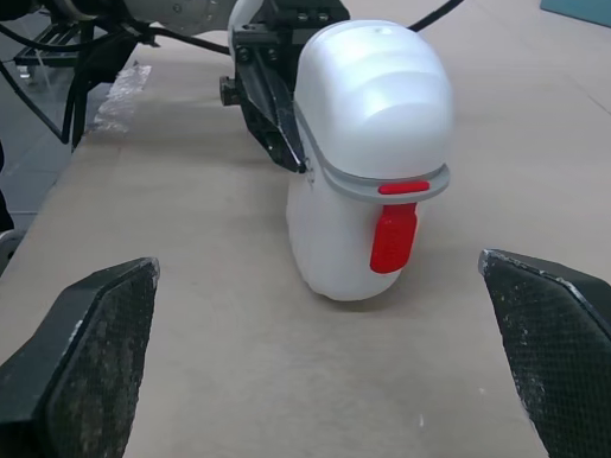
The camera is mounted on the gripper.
> Guess how far the red latch at pixel x=393, y=235 is from the lens. In centimetres, please. Number only.
16.5
> Guess how far the spot at x=351, y=326 is from the lens. In centimetres, please. Number only.
18.8
> Guess how far the spot at x=310, y=133 is from the lens. In centimetres, please. Number only.
16.8
> Guess how far the spot at x=45, y=349 is from the lens. In centimetres, please. Number only.
6.1
